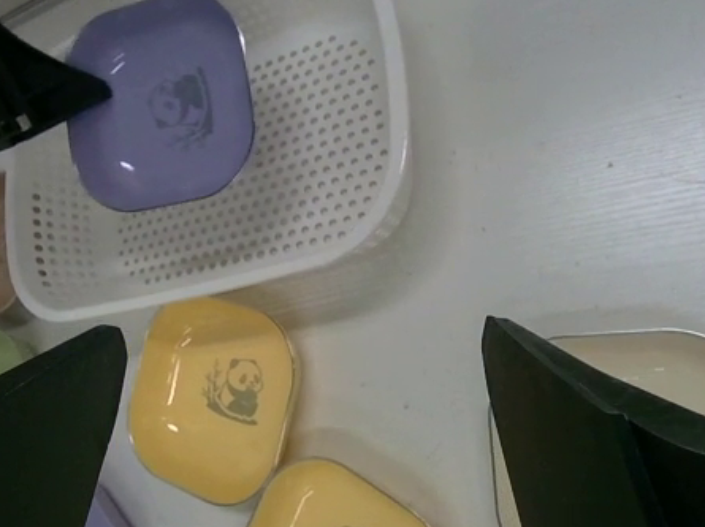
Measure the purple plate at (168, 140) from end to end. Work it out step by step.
Physical span: about 14.7 cm
Opposite edges: (141, 1), (174, 203)
Apparent span = sqrt((174 - 141)^2 + (203 - 1)^2) = 205 px
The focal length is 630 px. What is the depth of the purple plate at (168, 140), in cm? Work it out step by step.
Depth = focal length * physical span / apparent span = 630 * 14.7 / 205 = 45.2 cm
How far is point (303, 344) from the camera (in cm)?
46.8
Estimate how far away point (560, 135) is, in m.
0.403
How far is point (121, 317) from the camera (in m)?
0.557
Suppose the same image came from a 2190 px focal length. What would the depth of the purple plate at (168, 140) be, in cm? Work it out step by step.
Depth = focal length * physical span / apparent span = 2190 * 14.7 / 205 = 157.0 cm
